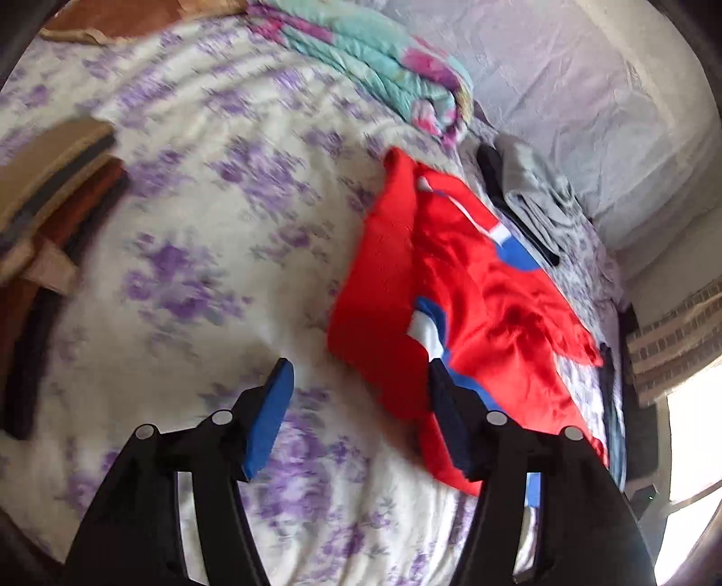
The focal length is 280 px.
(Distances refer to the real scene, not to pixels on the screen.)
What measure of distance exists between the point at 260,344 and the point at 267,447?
5.0 centimetres

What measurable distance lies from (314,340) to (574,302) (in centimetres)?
68.3

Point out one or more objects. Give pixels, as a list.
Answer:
- pants (451, 289)

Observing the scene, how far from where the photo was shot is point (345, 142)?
9.24 inches

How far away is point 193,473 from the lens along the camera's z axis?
0.163ft

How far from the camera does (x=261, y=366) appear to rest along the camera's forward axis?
112 millimetres

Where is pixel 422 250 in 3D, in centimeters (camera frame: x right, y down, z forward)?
(4.0, -2.9, 17.2)

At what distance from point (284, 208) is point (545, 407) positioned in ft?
0.990

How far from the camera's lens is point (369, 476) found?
11.1 cm

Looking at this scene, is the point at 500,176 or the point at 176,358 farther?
the point at 500,176

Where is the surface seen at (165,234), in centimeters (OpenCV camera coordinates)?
(-9.3, -3.0, 10.8)

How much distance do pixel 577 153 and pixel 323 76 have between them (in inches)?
30.58

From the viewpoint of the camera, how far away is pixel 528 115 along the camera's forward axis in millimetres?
565

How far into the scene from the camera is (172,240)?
109 mm

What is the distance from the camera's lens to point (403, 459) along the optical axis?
125 mm

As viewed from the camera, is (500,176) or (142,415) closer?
(142,415)

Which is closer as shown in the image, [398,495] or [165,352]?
[165,352]

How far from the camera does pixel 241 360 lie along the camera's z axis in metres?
0.107
